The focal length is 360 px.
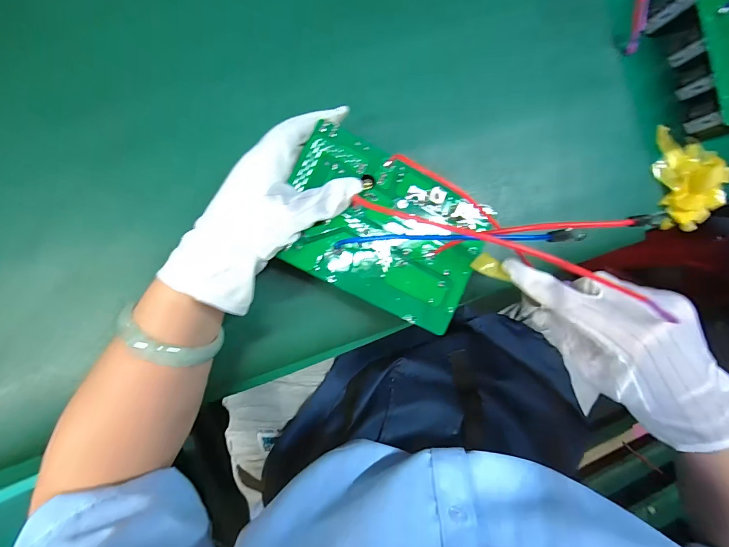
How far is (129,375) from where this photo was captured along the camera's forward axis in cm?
24.3

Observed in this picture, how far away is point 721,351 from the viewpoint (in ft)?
4.27

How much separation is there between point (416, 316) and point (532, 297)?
89mm

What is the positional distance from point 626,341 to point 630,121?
0.27 metres

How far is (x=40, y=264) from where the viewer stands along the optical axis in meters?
0.50

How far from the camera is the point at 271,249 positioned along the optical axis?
0.770ft

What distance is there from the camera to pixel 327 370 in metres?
0.43

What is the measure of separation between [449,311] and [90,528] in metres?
0.27

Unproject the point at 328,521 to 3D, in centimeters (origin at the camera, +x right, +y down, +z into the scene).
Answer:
(-2.4, 16.9, 24.3)

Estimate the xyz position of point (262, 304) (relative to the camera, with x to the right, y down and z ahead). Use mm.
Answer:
(-89, 27, 310)

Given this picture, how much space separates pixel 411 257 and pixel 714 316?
1573mm

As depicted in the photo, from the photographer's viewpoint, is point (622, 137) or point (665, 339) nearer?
point (665, 339)

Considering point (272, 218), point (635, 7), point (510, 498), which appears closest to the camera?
point (272, 218)

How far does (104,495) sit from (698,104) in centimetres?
61.8

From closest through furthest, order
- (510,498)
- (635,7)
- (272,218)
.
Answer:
(272,218), (510,498), (635,7)

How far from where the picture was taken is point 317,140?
0.27 meters

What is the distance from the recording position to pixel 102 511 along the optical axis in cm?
22.3

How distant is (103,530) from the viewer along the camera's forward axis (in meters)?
0.21

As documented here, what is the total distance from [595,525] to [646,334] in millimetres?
145

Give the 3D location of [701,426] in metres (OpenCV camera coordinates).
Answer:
(0.226, 0.102, 0.240)

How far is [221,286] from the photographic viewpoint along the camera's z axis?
231mm

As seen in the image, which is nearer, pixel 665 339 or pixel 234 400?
pixel 665 339

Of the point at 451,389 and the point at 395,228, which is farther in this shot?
the point at 451,389
